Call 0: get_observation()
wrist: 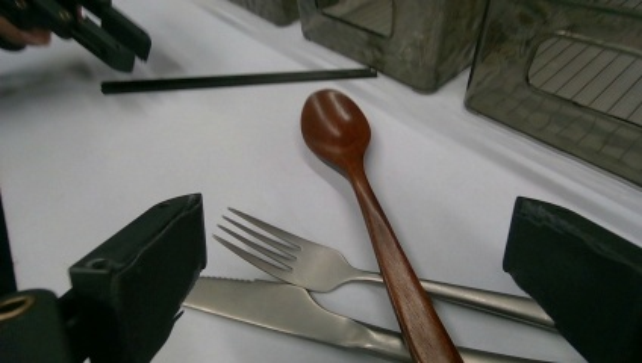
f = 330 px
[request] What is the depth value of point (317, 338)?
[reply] 5.2 in
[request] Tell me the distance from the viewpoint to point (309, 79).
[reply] 10.3 in
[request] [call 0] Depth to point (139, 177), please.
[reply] 8.4 in
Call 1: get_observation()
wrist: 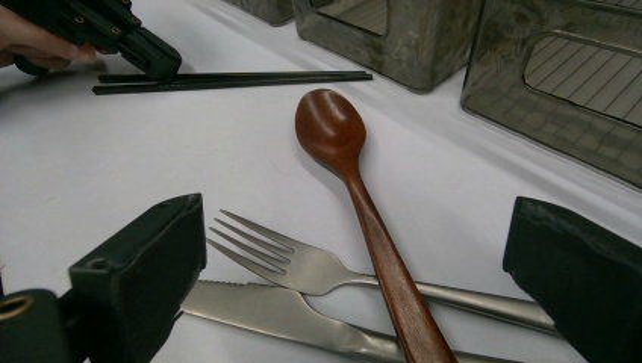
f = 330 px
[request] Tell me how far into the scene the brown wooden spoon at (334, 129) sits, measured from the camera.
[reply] 7.4 in
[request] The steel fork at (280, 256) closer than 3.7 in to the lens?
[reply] No
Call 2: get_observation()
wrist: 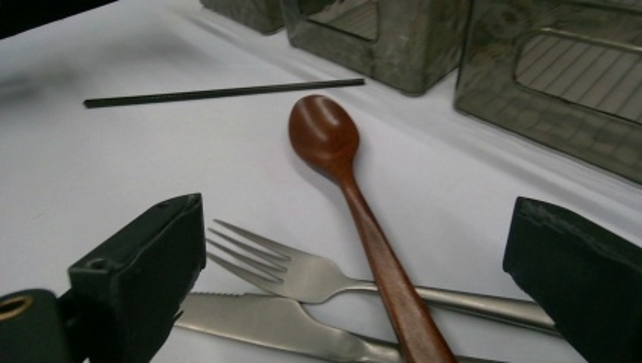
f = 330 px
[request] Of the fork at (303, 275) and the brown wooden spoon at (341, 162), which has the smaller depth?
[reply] The fork
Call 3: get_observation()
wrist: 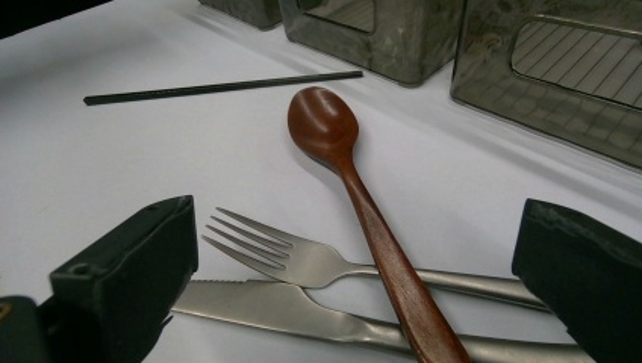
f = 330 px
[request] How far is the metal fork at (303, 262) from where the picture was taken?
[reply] 6.0 in
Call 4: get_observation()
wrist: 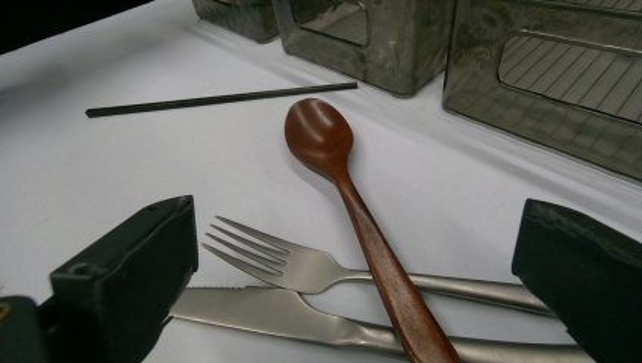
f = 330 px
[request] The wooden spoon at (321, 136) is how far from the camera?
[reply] 7.7 in
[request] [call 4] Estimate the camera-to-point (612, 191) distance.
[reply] 6.3 in
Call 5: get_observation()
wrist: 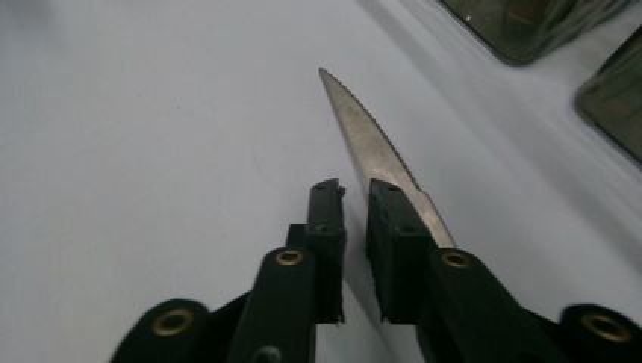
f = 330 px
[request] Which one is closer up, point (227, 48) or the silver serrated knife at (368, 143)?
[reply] The silver serrated knife at (368, 143)
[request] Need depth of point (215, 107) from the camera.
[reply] 5.6 in
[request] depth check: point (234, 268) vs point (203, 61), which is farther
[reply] Point (203, 61)
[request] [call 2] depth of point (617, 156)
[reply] 6.3 in
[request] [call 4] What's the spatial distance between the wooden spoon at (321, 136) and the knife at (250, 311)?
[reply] 4.0 in
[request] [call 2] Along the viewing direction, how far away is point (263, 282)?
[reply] 5.9 in
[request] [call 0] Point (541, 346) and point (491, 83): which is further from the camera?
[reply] Point (491, 83)
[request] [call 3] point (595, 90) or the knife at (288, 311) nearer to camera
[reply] The knife at (288, 311)
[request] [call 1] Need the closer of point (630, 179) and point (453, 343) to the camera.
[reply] Point (453, 343)
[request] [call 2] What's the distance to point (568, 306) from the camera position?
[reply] 2.8 in
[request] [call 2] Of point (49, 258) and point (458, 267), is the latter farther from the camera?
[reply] No
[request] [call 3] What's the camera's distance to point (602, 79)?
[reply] 8.1 in
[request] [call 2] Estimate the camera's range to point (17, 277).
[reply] 6.8 in
